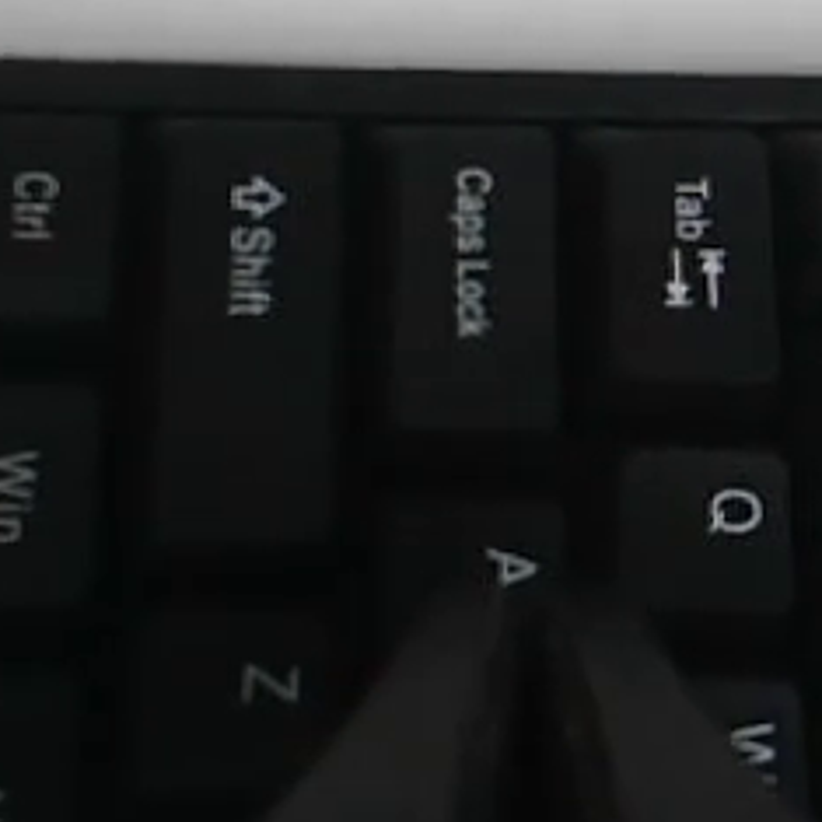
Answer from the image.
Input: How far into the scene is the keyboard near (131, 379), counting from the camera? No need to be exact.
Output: 6 inches
